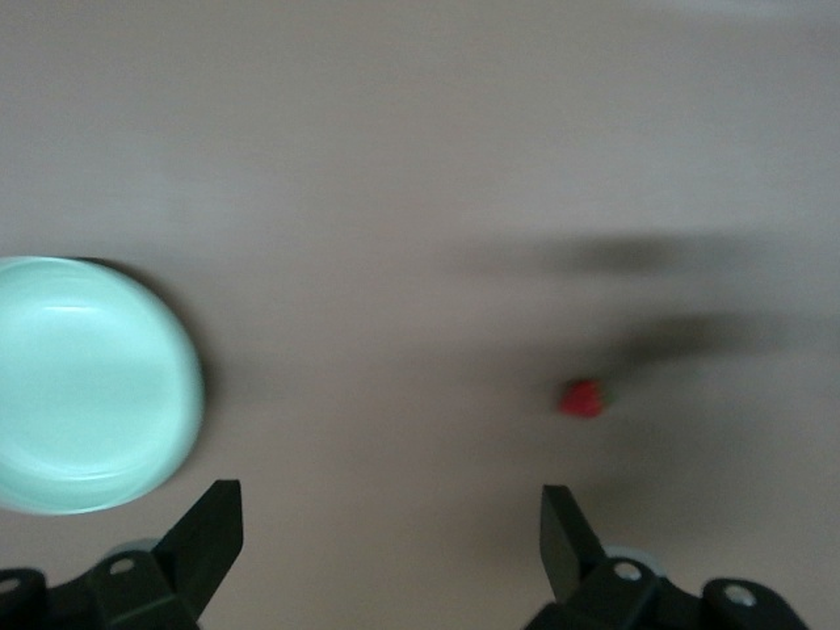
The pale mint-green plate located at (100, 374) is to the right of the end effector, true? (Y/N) N.
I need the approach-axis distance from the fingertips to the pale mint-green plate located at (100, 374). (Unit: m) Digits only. 0.233
